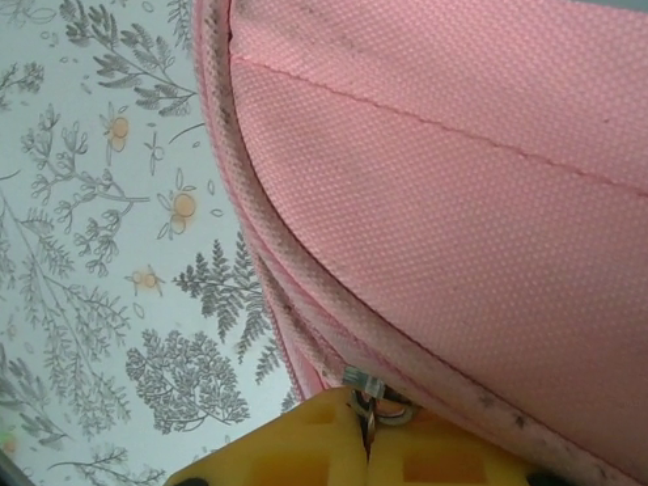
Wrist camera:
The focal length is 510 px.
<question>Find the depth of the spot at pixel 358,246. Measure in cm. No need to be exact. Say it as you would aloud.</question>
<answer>Eight centimetres</answer>
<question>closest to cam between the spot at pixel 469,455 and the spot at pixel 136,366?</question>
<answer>The spot at pixel 469,455</answer>
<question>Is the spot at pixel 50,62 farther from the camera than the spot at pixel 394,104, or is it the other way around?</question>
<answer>The spot at pixel 50,62</answer>
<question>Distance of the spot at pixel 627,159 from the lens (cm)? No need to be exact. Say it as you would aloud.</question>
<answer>Six centimetres</answer>
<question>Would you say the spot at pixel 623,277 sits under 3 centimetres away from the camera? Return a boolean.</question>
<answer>False</answer>
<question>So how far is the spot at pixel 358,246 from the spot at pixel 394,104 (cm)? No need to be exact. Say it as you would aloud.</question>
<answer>Two centimetres</answer>
